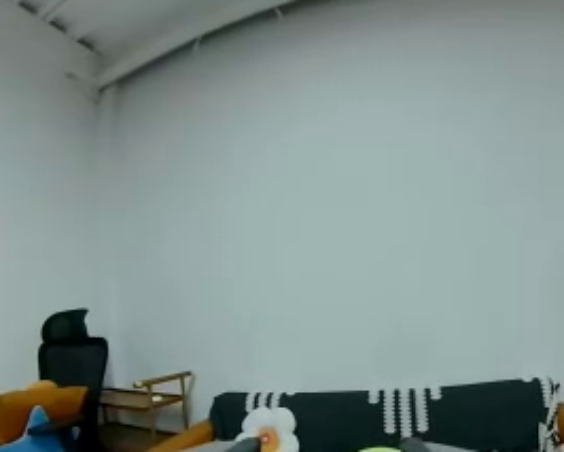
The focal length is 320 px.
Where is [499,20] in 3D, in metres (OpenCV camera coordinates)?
(1.042, -1.100, 1.323)

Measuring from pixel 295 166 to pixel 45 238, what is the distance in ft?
4.621

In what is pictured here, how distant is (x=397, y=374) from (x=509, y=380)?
0.472 metres

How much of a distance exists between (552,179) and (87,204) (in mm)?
2499

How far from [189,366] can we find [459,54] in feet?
6.803

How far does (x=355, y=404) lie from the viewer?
3.841 ft

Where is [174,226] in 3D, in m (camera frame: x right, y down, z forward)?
(-0.591, -0.008, 1.784)

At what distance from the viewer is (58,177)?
1785mm

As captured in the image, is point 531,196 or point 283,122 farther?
point 283,122

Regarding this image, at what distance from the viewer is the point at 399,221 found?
1.320 metres

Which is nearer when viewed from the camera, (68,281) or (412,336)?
(412,336)

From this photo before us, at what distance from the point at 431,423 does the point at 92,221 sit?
216.3 cm

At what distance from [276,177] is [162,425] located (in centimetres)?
150.6

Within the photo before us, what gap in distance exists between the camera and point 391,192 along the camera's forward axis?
1361mm

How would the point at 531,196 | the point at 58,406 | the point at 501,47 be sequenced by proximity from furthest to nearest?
1. the point at 501,47
2. the point at 531,196
3. the point at 58,406

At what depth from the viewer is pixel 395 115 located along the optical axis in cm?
142.6

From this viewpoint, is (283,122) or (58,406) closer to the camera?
(58,406)

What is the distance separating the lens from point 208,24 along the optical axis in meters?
1.822

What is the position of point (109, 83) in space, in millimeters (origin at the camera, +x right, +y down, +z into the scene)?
(-1229, -1026, 2179)

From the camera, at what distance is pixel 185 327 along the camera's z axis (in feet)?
5.358

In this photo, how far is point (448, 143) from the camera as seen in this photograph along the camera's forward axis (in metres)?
1.305

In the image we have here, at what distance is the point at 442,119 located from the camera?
4.389 feet

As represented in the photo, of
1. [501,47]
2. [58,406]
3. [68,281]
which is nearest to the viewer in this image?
[58,406]
